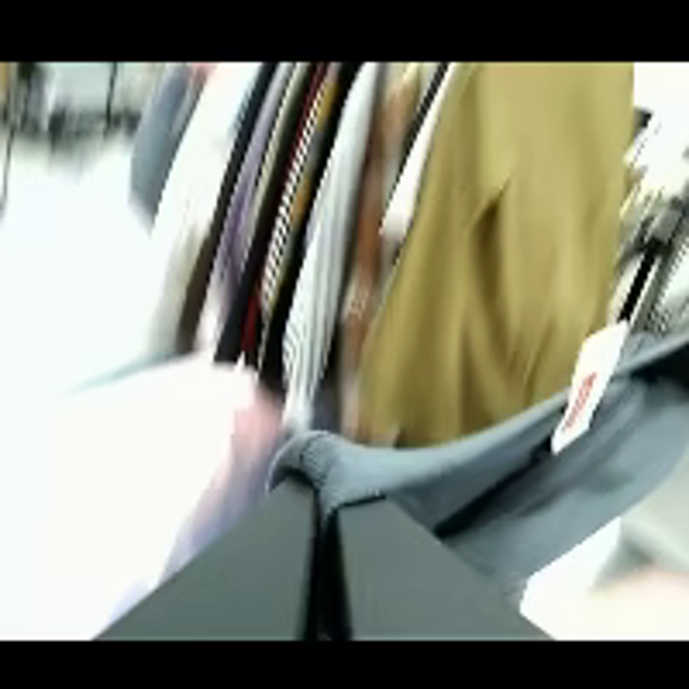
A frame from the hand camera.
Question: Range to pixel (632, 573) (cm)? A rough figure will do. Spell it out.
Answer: one hundred seven centimetres

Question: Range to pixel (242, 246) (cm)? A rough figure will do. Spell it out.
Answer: sixty-two centimetres

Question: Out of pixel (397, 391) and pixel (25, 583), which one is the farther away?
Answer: pixel (25, 583)

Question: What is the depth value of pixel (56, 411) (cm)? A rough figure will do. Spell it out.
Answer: one hundred twelve centimetres

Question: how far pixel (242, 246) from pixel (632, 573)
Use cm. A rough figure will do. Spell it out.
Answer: seventy-three centimetres

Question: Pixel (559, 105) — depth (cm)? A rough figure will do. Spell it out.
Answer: fifty-eight centimetres

